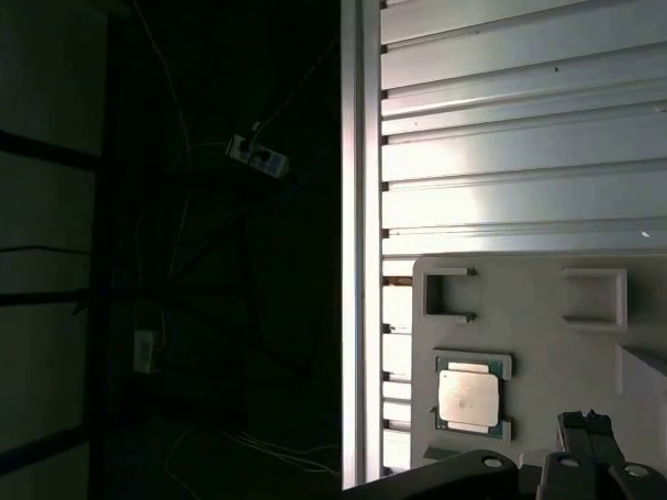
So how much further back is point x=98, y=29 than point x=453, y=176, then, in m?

1.28 m more distance.

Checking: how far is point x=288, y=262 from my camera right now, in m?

Point x=288, y=262 sits about 1.29 m away.

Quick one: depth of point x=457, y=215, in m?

That's 0.33 m.

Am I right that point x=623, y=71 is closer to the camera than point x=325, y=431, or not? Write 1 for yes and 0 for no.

1

